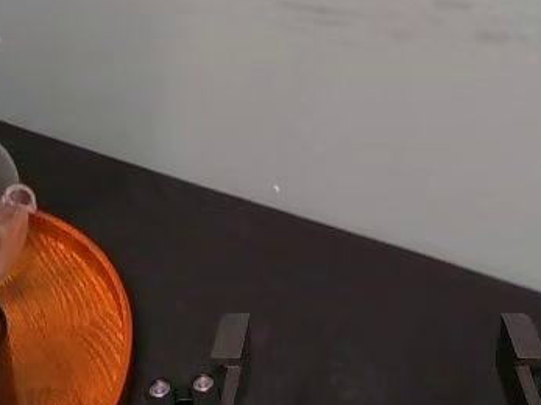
Less than 0.19 meters between the lens and point (499,126)? Answer: No.
Can you tell how much farther the camera is from point (91,88) than from point (427,159)? Answer in a sentence. Answer: Depth-wise, point (91,88) exceeds point (427,159) by 0.128 meters.
Would point (127,390) be more than 0.2 meters from the camera in this shot? Answer: Yes.
Need to know the nearer one: point (434,298) or point (300,209). Answer in a sentence. Answer: Of point (300,209) and point (434,298), the one nearer the lens is point (434,298).
Range to point (273,10)? Answer in a sentence. Answer: The camera is separated from point (273,10) by 0.428 meters.
How far are point (434,298) and point (427,159) from each other? Answer in a sentence. Answer: The actual distance between point (434,298) and point (427,159) is close to 0.094 meters.
